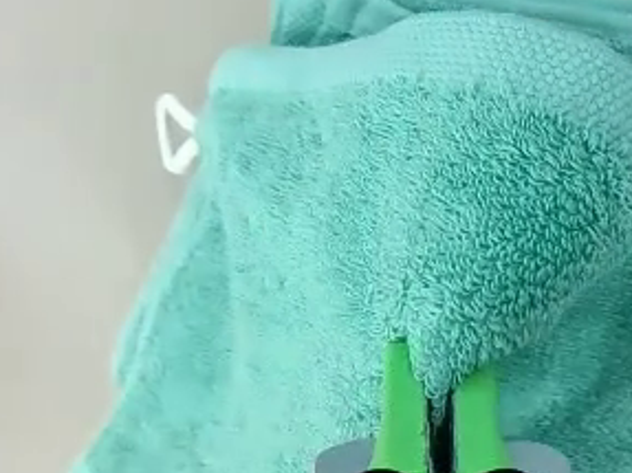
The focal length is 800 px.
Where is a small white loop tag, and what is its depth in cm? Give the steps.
Pixel: (170, 111)
Edges: (173, 94), (180, 175)
Span in the image = sqrt((180 - 173)**2 + (175 - 94)**2) = 81 px
Physical span ~ 3.3 cm
Distance = focal length * physical span / span in the image = 800 * 3.3 / 81 = 32.6 cm
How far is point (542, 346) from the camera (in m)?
0.224
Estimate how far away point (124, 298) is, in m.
0.331
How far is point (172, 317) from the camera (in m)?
0.256
